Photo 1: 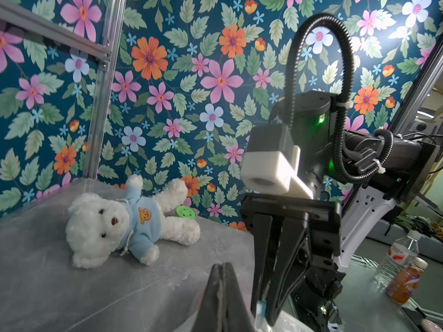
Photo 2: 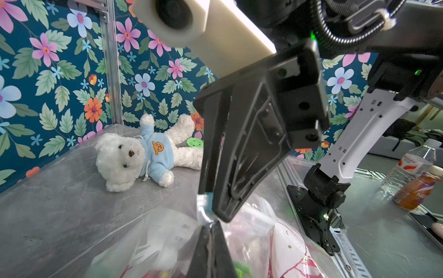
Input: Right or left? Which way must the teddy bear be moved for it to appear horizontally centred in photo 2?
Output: right
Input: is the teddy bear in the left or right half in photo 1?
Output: left
